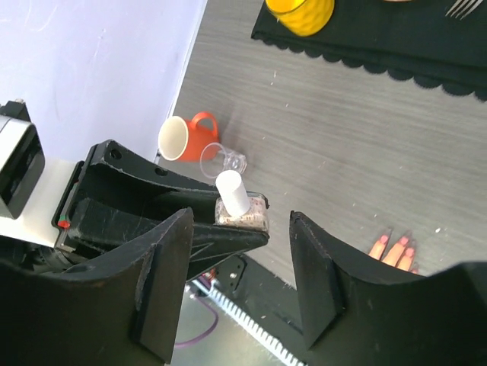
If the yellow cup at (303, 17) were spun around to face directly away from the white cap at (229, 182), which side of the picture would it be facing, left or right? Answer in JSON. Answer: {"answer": "right"}
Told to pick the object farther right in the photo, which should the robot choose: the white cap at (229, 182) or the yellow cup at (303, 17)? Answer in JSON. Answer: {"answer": "the yellow cup"}
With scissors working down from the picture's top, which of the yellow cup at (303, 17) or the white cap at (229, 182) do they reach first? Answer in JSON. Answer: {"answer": "the yellow cup"}
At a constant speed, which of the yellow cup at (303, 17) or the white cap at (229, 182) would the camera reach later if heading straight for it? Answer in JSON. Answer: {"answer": "the yellow cup"}
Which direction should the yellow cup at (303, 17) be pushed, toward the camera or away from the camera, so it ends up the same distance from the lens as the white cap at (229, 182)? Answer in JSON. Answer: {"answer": "toward the camera"}
